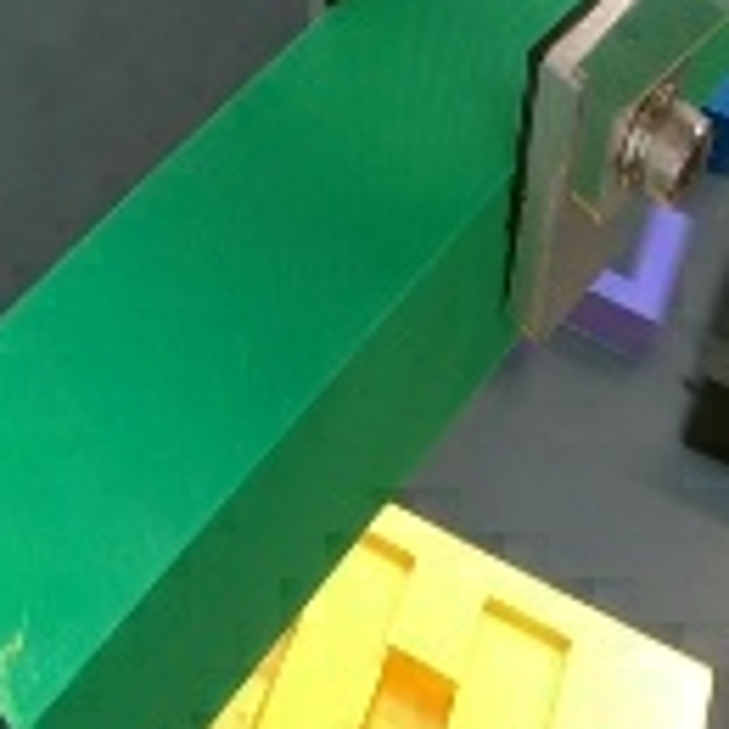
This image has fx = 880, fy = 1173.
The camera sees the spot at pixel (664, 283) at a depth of 492 millimetres.
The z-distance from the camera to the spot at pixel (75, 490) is 114 millimetres.
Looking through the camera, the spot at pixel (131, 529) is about 112 millimetres away.
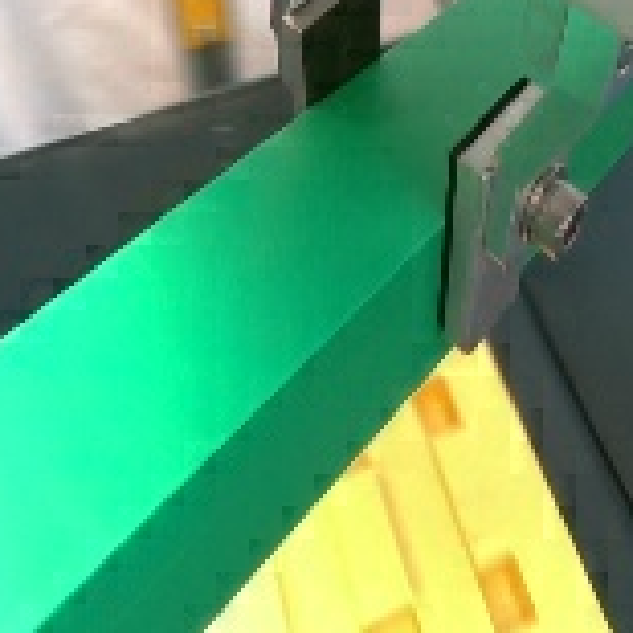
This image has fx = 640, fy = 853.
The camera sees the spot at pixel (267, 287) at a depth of 122 millimetres.
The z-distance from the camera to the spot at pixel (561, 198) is 118 millimetres.
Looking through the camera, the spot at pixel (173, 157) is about 524 millimetres away.
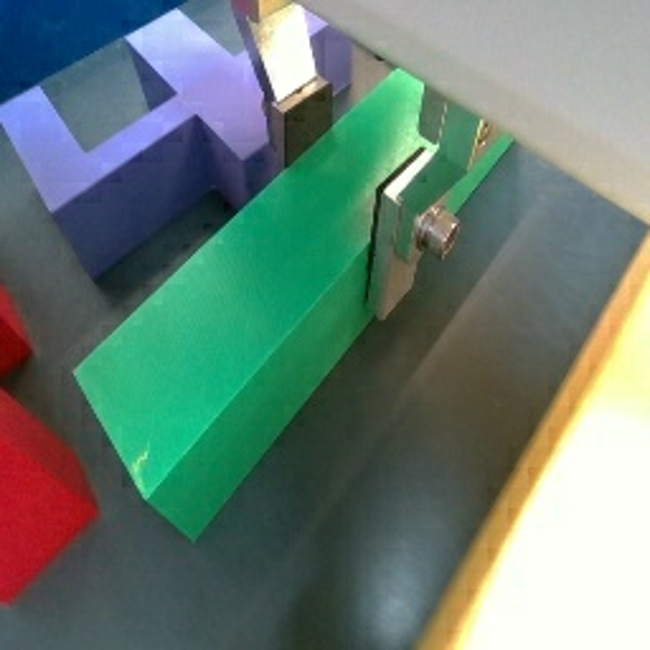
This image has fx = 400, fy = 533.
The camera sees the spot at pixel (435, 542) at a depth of 119 millimetres.
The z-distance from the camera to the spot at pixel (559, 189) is 180 millimetres.
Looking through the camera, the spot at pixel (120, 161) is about 154 millimetres away.
